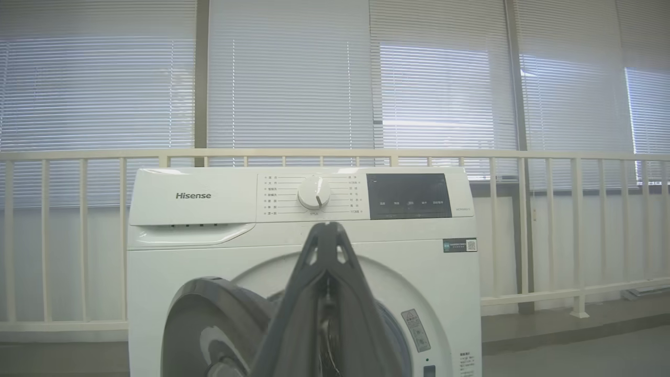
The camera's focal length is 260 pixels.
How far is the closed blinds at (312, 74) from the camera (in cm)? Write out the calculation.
True span ≈ 85.2 cm
Edge pixels: (208, 74), (370, 74)
Span in pixels = 370 - 208 = 162 px
Depth = focal length * true span / span in pixels = 260 * 85.2 / 162 = 136.7 cm
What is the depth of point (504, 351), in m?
1.179
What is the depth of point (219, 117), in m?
1.324
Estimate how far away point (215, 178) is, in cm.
41.1
